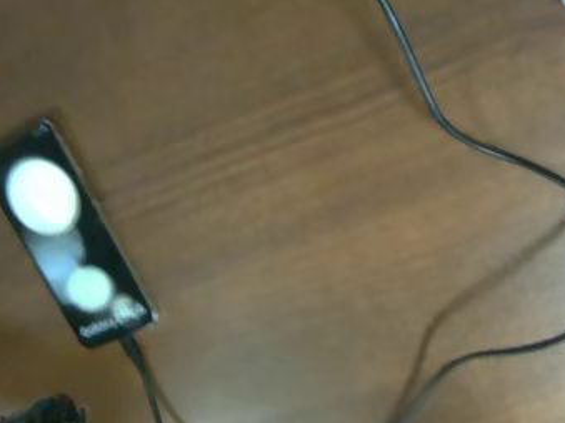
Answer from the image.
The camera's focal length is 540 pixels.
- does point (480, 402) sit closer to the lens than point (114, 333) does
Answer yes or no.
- Yes
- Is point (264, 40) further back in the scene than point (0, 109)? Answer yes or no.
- No
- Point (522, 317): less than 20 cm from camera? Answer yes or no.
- No
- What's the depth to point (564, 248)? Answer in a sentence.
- It's about 32.8 cm away.
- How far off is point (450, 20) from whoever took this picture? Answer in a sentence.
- The depth is 31.9 cm.
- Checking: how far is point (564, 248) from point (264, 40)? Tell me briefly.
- Looks like 23.4 cm.
